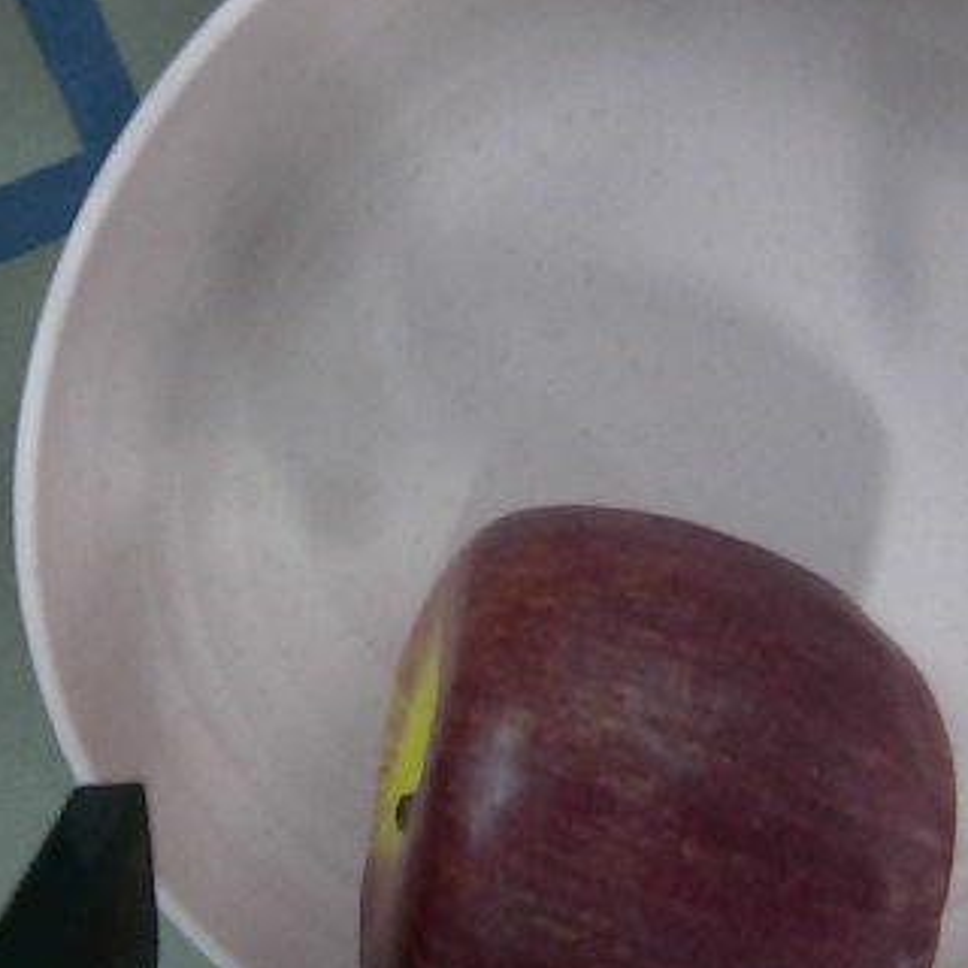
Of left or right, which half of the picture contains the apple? right
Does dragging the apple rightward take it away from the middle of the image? yes
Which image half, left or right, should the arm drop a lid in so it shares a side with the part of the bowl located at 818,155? right
